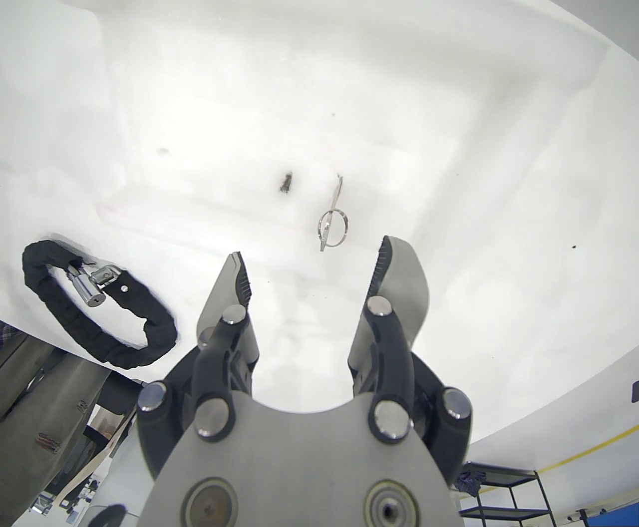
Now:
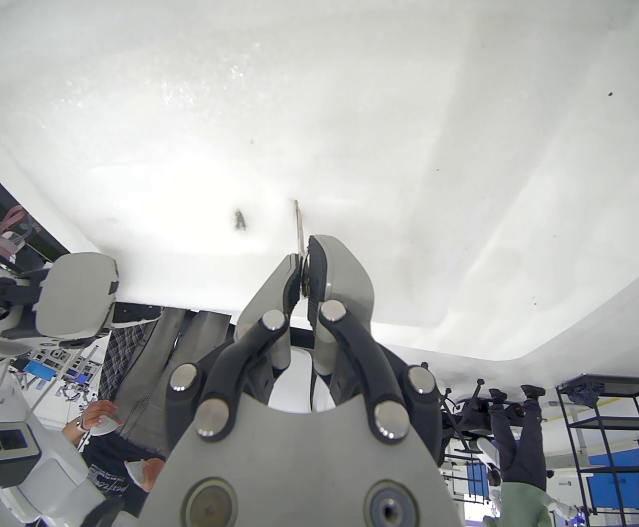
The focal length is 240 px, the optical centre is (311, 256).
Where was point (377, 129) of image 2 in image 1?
[361, 216]
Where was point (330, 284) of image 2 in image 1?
moved
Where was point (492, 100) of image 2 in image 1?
[474, 225]
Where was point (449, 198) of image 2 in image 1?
hidden
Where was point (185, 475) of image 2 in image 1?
on the gripper
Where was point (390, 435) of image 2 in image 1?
on the gripper
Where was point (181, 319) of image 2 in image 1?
[48, 354]
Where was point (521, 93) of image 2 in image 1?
[500, 226]
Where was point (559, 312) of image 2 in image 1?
[479, 423]
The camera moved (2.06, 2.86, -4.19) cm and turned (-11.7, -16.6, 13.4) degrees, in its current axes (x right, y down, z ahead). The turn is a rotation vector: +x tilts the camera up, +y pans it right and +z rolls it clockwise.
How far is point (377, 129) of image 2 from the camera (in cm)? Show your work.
Match in image 1: (361, 216)
Lens distortion: small
Without the rotation = (361, 216) rotated by (11.7, 16.6, -13.4) degrees = (427, 134)
Parallax in x = 427 - 377 = 50 px
Pixels from centre = 427 - 311 = 116 px
Depth = (focal length × move right - pixels from centre × move ahead) / parallax = (240 × 2.06 - 116 × (-4.19)) / 50 = (494.4 - (-486.04)) / 50 = 980.44 / 50 = 19.6 cm
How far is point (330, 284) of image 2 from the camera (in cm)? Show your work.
Match in image 1: it moved, so can't triangulate
Estimated depth ≈ 10.3 cm
